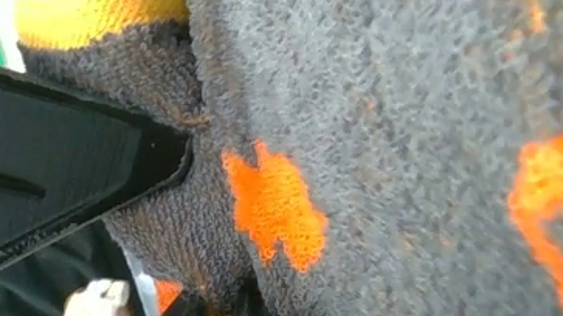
Query: whats the distance to the grey-and-orange terry-cloth towel seen at [442, 68] from the gripper fingers
Result: 9.7 cm
